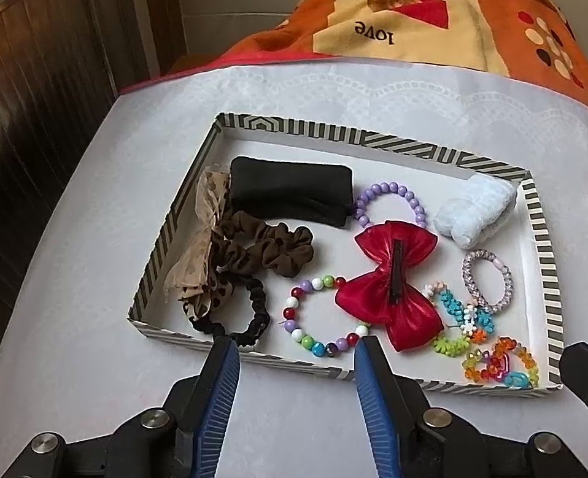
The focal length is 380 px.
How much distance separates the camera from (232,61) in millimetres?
417

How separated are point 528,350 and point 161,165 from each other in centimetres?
39.9

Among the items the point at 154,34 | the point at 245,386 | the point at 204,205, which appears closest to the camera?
the point at 245,386

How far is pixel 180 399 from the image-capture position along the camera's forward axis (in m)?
0.082

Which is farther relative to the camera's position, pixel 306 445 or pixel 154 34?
pixel 154 34

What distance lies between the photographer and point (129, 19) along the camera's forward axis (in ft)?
1.856

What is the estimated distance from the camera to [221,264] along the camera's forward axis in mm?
287

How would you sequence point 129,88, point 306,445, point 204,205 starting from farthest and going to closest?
1. point 129,88
2. point 204,205
3. point 306,445

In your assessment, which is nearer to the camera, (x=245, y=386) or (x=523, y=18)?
(x=245, y=386)

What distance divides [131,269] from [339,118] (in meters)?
0.263

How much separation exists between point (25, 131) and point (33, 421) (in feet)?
1.192

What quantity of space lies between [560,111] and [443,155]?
23.1cm

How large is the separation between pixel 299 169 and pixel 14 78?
381 mm

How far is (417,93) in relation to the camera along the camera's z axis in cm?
40.1

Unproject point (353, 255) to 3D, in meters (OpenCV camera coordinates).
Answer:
(0.051, 0.014, 0.319)

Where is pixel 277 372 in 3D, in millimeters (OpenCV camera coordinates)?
(-12, 97, 262)

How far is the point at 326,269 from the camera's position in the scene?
0.311 m

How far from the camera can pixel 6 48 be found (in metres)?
0.311

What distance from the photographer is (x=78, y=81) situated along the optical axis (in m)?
0.485

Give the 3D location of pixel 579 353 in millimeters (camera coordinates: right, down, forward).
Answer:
(111, 44, 111)

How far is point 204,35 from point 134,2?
0.670 ft

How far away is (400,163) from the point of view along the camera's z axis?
14.75 inches

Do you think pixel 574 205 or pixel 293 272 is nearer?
pixel 293 272
